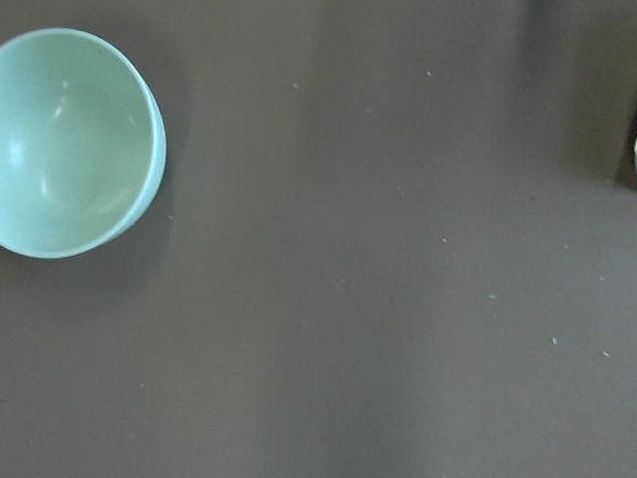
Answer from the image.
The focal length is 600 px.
Query: the depth at point (505, 102)?
Result: Approximately 0.355 m.
Query: the depth at point (36, 125)?
Result: Approximately 0.400 m.
Query: the depth at point (9, 26)?
Result: Approximately 0.414 m.
Query: the depth at point (4, 172)?
Result: Approximately 0.391 m.
Query: the depth at point (60, 477)?
Result: Approximately 0.405 m.
